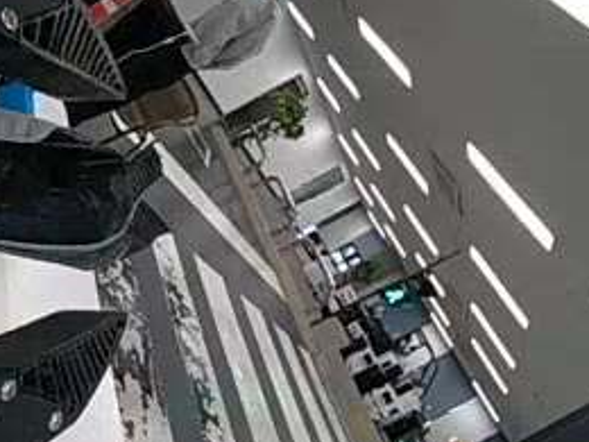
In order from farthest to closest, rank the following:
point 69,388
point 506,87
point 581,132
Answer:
point 506,87 > point 581,132 > point 69,388

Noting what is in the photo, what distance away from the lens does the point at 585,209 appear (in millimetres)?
3629

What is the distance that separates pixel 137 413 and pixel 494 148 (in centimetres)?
384.8

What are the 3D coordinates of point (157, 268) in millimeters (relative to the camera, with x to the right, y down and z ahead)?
(-867, 300, 3124)

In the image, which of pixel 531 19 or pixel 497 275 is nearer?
pixel 531 19

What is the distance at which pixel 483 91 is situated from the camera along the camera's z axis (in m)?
4.165

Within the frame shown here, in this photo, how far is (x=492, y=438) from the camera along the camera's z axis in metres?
8.980

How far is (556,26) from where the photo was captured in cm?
286.7

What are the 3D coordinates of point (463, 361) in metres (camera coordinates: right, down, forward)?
(3.119, 2.597, 9.189)

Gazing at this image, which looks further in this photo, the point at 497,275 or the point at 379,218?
the point at 379,218

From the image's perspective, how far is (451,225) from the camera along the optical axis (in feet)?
22.792

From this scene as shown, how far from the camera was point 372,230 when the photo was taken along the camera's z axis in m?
8.833

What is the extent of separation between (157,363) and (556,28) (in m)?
2.949

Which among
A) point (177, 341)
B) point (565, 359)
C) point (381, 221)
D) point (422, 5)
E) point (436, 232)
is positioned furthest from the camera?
point (381, 221)

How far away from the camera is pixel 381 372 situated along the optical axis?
28.049ft

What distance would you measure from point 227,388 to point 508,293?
4.482 meters

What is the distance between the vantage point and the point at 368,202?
29.009 feet

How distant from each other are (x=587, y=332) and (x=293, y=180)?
4.986 m

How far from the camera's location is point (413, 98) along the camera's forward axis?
5890 mm

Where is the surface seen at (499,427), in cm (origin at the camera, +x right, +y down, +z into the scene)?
(372.2, 374.5, 904.4)

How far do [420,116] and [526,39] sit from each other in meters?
2.784

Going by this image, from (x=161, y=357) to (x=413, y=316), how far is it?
7070mm
